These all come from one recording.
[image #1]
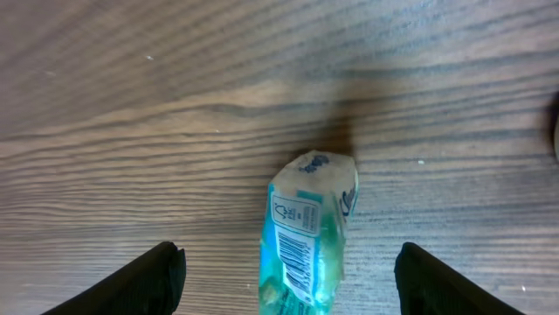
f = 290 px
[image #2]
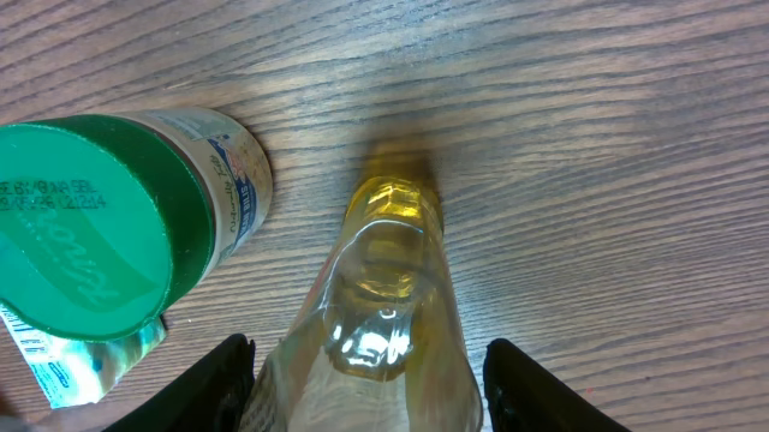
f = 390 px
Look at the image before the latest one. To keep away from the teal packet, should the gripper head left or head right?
Left
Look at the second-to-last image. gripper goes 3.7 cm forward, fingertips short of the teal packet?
No
